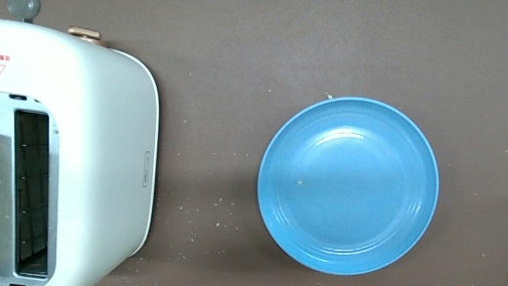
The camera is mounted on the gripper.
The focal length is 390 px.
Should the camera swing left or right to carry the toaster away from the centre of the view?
right
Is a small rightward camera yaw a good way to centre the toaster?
no
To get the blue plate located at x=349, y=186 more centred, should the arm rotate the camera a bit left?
no
